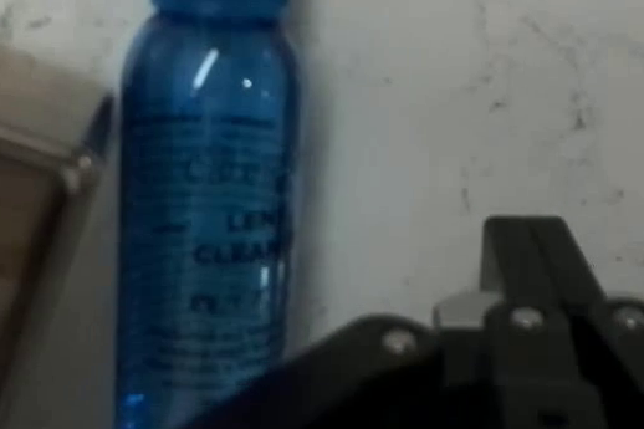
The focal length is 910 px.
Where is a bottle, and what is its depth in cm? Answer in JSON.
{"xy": [208, 72], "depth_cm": 15.1}
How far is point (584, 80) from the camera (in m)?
0.19
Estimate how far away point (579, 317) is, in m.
0.13
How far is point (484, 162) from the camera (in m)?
0.19
